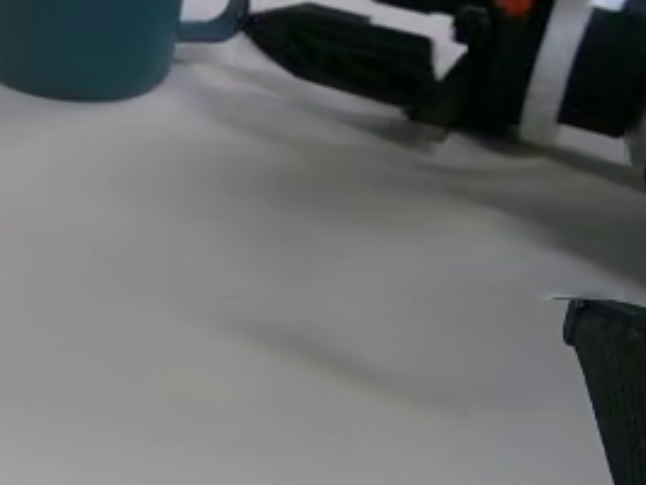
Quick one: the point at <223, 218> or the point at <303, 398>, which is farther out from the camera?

The point at <223, 218>.

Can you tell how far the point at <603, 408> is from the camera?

100 millimetres.

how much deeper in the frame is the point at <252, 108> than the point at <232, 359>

123 millimetres.

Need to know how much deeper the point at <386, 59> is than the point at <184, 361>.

123 millimetres.

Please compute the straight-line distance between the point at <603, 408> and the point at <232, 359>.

139 millimetres.

